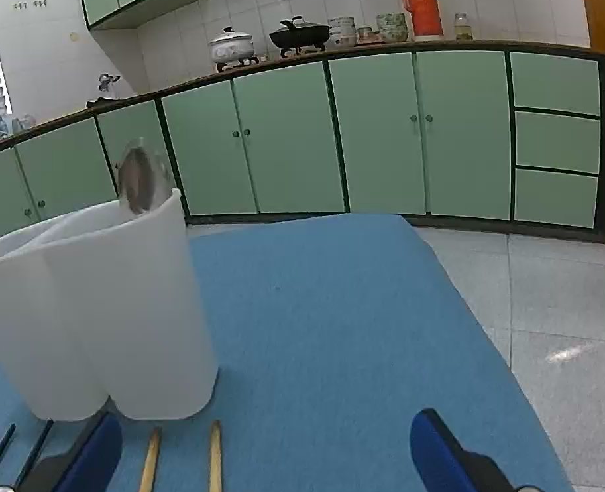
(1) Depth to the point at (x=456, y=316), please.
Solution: 27.9 cm
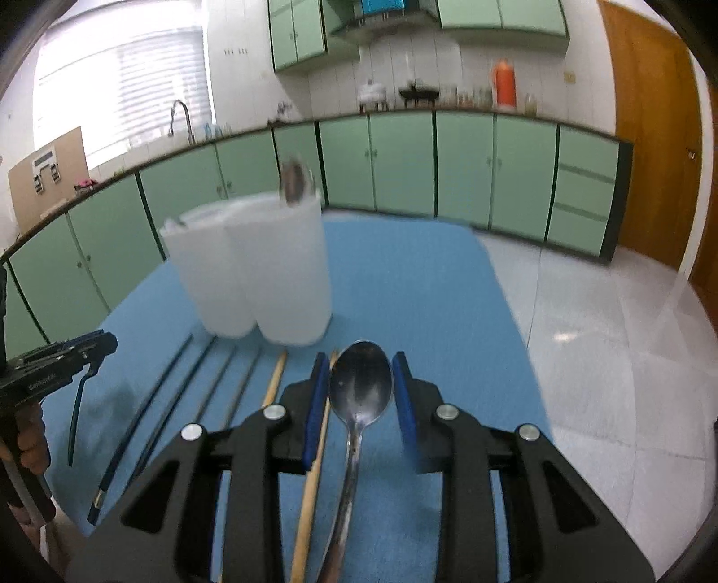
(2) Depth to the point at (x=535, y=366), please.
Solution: 77.5 cm
